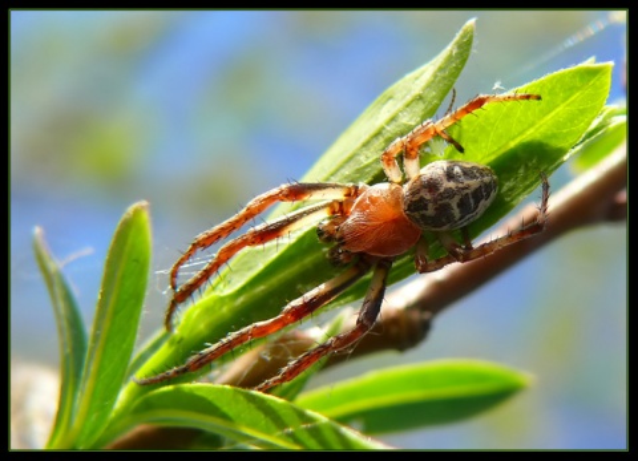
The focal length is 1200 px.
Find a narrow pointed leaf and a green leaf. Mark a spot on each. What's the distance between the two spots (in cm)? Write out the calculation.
Narrow pointed leaf: pixel (243, 419), depth ≈ 5.7 cm
Green leaf: pixel (305, 253), depth ≈ 6.1 cm
Offset across the image ≈ 0.8 cm
Depth offset = 6.1 − 5.7 = 0.4 cm
Straight-line distance = √(offset across the image² + depth offset²) = √(0.8² + 0.4²) = 0.9 cm
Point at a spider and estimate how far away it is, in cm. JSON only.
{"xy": [360, 237], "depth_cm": 7.3}
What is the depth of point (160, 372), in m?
0.061
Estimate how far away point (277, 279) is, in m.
0.060
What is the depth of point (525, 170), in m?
0.058
